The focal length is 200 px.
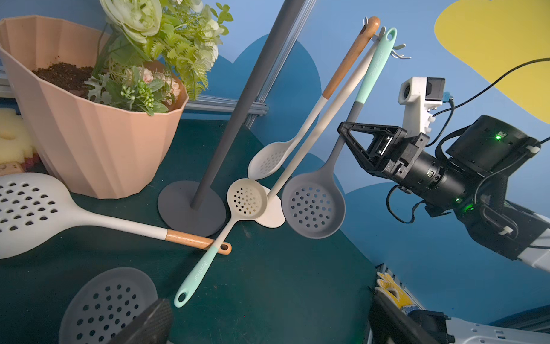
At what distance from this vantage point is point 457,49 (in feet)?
1.62

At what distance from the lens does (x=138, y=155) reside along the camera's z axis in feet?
0.94

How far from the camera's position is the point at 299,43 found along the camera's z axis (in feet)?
2.23

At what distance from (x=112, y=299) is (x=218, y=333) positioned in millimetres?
151

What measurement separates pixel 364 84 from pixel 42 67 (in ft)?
1.47

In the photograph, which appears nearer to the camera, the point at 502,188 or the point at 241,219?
the point at 502,188

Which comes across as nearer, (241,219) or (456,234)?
(241,219)

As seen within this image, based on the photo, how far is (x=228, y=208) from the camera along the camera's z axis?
0.46m

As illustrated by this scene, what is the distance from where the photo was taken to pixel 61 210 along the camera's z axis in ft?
0.78

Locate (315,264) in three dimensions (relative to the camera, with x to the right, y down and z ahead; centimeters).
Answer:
(10.1, 21.9, 49.2)

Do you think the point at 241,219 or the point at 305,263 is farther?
the point at 305,263

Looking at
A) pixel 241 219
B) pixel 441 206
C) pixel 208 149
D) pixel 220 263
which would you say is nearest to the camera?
pixel 441 206

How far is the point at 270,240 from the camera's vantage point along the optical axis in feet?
1.52

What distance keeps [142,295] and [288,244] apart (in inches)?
12.51

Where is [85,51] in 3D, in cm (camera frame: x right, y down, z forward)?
(-28.8, -17.2, 31.1)

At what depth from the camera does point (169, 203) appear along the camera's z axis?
1.238 ft

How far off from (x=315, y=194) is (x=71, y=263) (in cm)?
35.0

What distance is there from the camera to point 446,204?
30.1 centimetres

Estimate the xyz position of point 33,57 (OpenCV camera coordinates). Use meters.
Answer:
(-0.314, -0.140, 0.265)

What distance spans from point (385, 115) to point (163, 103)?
0.57m

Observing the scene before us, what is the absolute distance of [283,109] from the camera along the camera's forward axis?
75.7 cm

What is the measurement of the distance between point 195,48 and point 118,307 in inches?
12.32

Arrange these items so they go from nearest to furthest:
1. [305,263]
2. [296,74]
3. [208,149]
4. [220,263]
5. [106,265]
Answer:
[106,265] < [220,263] < [305,263] < [208,149] < [296,74]
